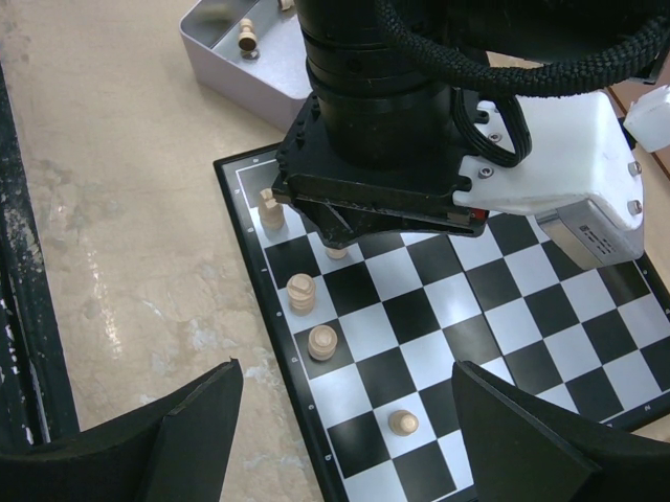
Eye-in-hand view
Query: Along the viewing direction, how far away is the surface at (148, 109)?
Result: 369 mm.
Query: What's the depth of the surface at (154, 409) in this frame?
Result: 97 mm.
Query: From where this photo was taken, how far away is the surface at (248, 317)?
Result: 320 mm.
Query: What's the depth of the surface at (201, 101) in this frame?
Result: 374 mm.
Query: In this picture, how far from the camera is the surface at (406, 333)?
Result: 305 mm.
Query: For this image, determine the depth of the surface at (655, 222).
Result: 360 mm.
